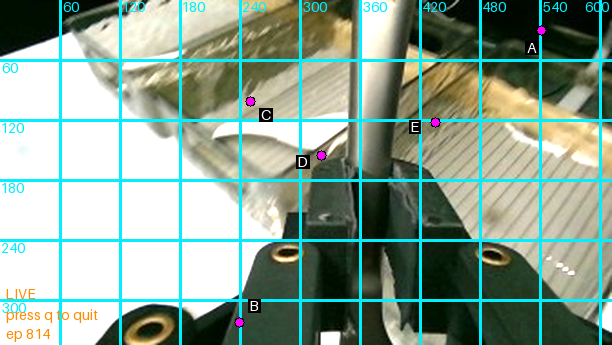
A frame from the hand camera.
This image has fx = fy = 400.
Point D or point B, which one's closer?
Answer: Point B is nearer the lens.
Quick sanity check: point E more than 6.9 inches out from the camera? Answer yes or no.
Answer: Yes.
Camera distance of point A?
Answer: Estimated at 57.8 inches.
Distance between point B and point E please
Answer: Best guess: 12.1 inches.
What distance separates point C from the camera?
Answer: That's 16.5 inches.
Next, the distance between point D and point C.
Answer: They're about 7.1 inches apart.
